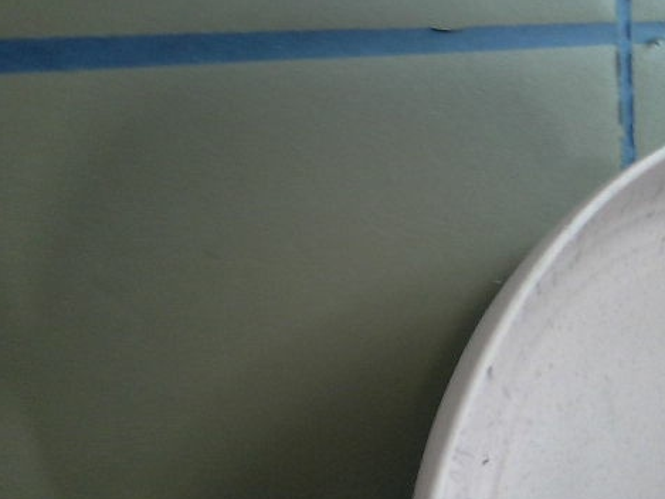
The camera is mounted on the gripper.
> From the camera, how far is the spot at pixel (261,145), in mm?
Roughly 223 mm
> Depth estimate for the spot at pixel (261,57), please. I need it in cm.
Roughly 22.1 cm
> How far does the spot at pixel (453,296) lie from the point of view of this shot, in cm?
Roughly 26.0 cm
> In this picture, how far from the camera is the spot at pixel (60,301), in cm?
Roughly 20.0 cm
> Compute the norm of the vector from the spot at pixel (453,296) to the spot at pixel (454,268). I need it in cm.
Roughly 1.1 cm
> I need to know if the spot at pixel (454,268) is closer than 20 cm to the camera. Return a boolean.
False
